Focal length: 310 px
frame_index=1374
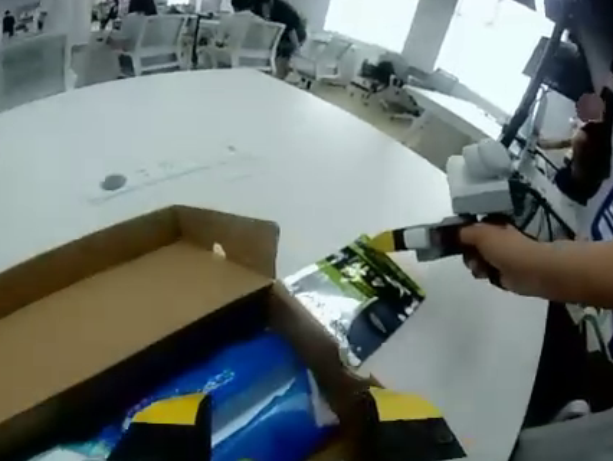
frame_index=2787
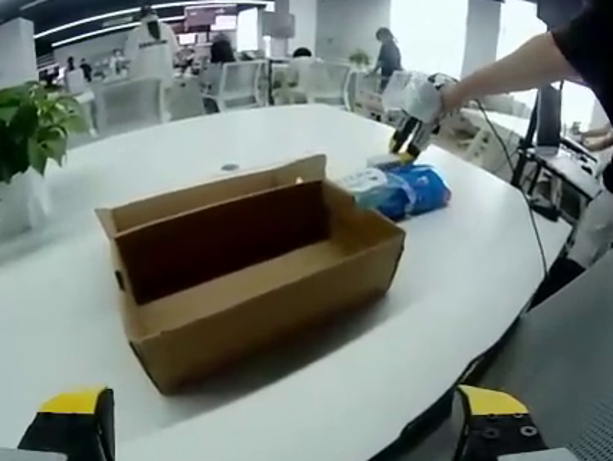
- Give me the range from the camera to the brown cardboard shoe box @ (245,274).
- Approximately 38.0 centimeters.
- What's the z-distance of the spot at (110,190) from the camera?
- Approximately 56.6 centimeters.
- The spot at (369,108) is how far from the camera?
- Approximately 362.1 centimeters.
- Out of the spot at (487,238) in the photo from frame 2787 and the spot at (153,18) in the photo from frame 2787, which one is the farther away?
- The spot at (153,18) in the photo from frame 2787.
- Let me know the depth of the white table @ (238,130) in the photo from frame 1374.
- Approximately 57.6 centimeters.
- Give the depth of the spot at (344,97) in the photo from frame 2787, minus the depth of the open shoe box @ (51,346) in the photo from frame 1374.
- 278.5 centimeters.
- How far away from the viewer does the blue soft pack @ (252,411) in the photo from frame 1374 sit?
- Approximately 15.7 centimeters.
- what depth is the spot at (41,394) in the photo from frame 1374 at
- Approximately 9.6 centimeters.
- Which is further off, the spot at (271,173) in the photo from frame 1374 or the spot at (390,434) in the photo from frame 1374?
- The spot at (271,173) in the photo from frame 1374.
